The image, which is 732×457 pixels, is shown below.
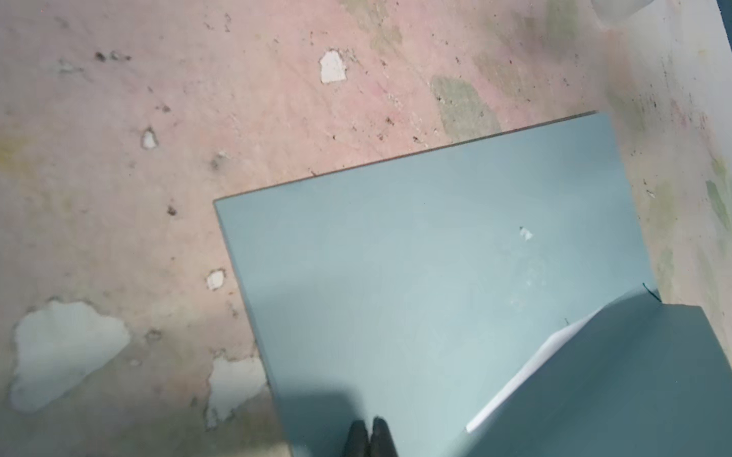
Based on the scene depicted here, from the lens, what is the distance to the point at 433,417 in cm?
11.1

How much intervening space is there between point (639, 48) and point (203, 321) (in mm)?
330

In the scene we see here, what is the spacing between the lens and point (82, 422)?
7.0 cm

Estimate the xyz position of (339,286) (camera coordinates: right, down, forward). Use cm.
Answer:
(-0.8, 1.6, 10.2)

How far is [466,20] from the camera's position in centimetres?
15.7

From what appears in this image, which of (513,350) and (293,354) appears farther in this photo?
(513,350)

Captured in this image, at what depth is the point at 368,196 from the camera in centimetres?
11.3

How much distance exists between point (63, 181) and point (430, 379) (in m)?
0.112

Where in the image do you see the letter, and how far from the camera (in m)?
(543, 356), 0.143 m

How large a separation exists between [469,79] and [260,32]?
0.090 meters

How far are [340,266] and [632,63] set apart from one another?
269 millimetres

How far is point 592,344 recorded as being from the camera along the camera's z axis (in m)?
0.162

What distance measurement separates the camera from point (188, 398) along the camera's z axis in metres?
0.080

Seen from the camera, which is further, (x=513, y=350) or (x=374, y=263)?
(x=513, y=350)

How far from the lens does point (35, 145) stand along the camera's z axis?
7.5 centimetres

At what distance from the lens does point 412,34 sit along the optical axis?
138 millimetres

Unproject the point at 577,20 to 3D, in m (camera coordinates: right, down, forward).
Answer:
(0.130, -0.119, 0.213)
